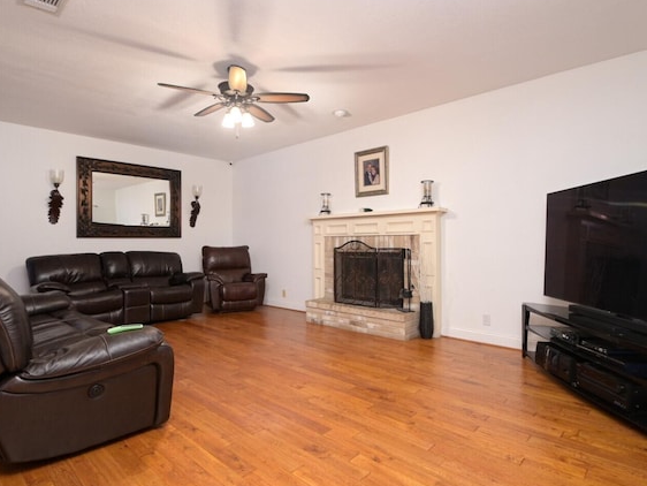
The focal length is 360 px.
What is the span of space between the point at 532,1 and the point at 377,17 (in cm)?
97

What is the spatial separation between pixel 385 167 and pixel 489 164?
1.27m

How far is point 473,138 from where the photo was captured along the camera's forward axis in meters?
3.87

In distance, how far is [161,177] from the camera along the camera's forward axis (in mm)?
5885

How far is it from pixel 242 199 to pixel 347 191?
8.10 feet

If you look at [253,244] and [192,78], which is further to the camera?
[253,244]

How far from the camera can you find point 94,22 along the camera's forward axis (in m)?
2.39

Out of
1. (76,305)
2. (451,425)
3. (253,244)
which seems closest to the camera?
(451,425)

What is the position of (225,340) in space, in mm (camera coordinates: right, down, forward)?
(-1097, 1075, 3951)

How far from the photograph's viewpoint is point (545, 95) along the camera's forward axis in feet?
11.1

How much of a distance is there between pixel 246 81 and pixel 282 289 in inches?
142

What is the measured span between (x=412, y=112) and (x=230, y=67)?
91.1 inches

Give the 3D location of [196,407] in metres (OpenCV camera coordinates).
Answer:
(-0.85, 1.09, 2.38)

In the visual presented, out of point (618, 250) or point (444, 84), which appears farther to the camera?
point (444, 84)

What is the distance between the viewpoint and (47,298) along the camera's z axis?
325 cm

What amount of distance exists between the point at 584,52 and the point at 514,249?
69.7 inches

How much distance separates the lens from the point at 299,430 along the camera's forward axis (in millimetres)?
2104

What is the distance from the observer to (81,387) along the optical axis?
1.78 metres

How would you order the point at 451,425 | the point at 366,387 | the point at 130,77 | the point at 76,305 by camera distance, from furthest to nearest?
1. the point at 76,305
2. the point at 130,77
3. the point at 366,387
4. the point at 451,425

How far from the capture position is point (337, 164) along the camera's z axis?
5.12 meters

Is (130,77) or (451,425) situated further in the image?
(130,77)

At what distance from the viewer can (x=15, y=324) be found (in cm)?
160

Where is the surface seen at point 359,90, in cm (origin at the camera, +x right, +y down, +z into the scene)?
(36, -155, 359)
